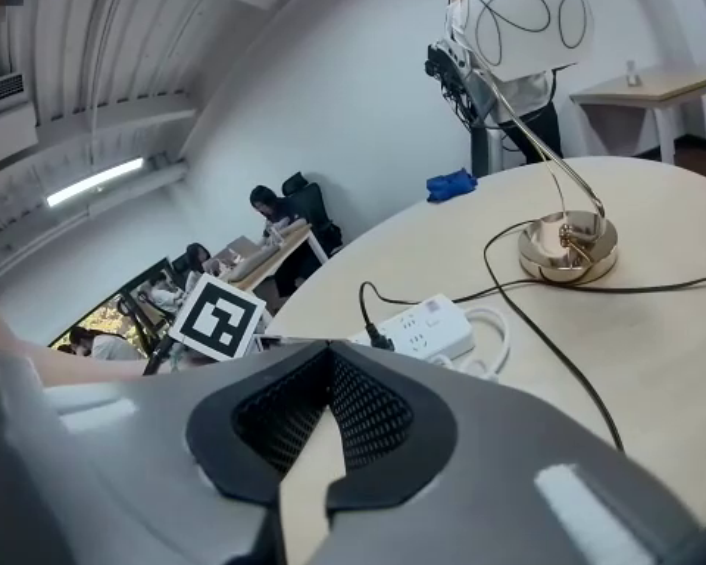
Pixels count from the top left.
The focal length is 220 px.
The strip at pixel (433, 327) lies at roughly 27 cm from the camera.
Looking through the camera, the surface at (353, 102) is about 138 cm away.
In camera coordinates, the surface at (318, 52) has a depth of 116 cm.
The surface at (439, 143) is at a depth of 142 cm.
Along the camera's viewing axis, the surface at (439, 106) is 124 cm out.
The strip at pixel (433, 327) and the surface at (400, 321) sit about 5 cm from each other.
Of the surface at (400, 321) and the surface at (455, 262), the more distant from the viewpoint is the surface at (455, 262).
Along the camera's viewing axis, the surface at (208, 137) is 196 cm out.
